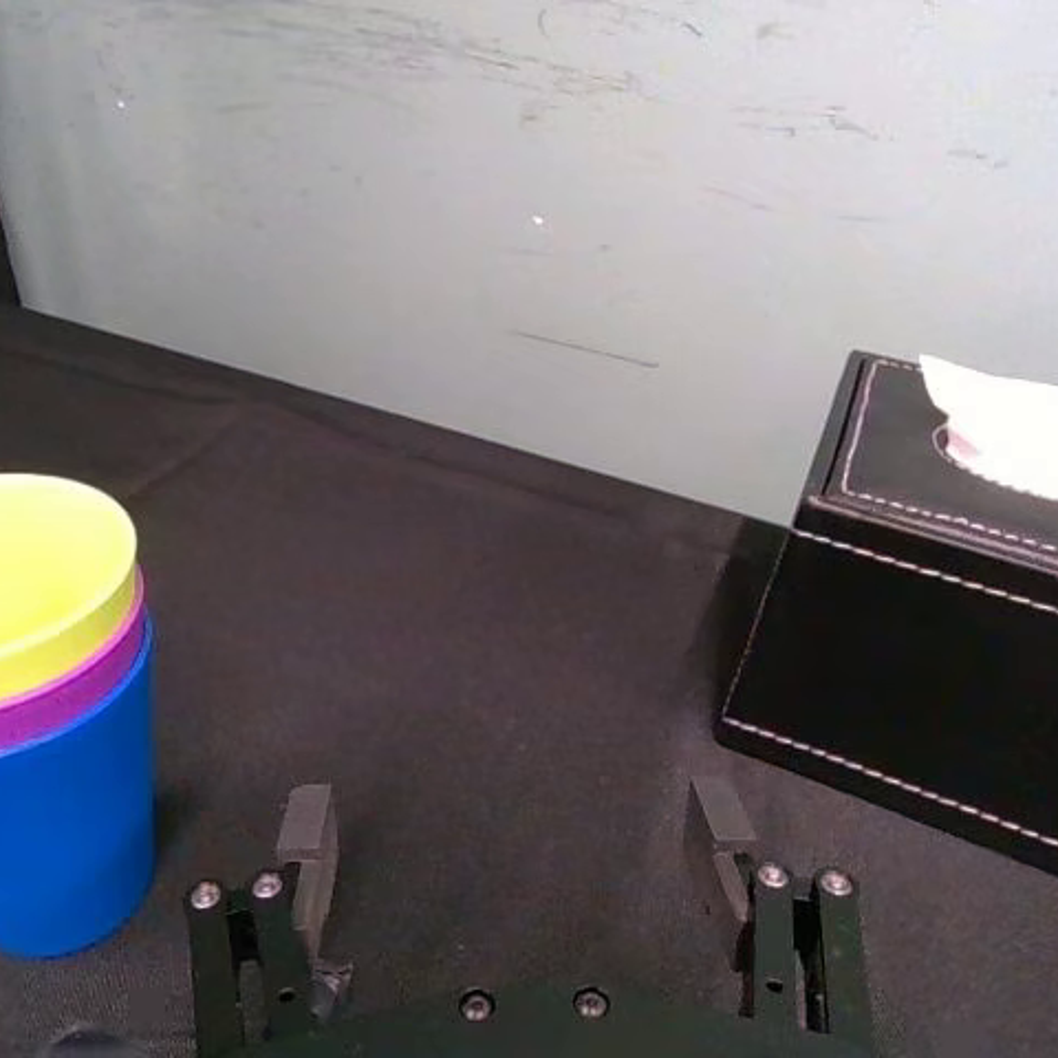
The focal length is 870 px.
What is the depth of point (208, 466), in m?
0.402
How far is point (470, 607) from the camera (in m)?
0.334
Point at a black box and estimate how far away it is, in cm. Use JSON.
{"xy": [948, 651], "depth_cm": 23.2}
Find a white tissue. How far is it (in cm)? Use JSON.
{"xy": [1056, 441], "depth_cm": 24.6}
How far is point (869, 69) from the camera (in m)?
0.503
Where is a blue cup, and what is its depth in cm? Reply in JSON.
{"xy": [34, 832], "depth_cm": 17.5}
